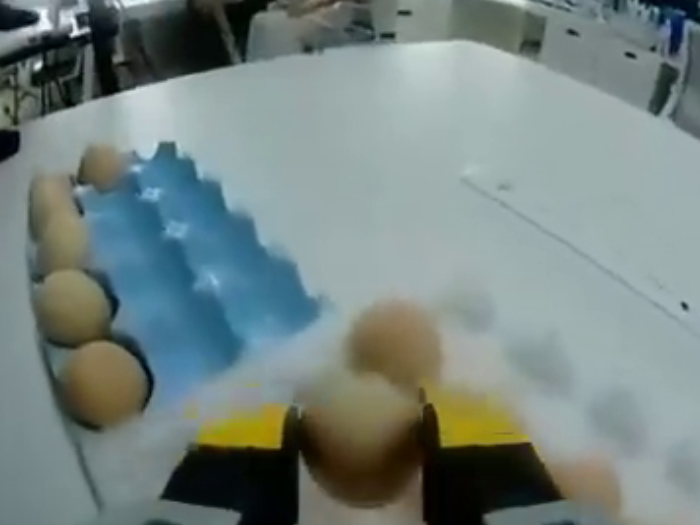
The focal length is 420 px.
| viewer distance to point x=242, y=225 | 25.8 cm |
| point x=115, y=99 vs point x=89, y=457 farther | point x=115, y=99 |
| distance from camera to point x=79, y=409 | 14.0 cm |
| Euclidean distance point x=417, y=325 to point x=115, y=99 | 55.9 cm |
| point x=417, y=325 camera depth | 17.4 cm |
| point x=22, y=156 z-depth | 37.1 cm |
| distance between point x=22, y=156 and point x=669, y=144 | 95.2 cm |
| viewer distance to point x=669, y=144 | 52.4 cm |
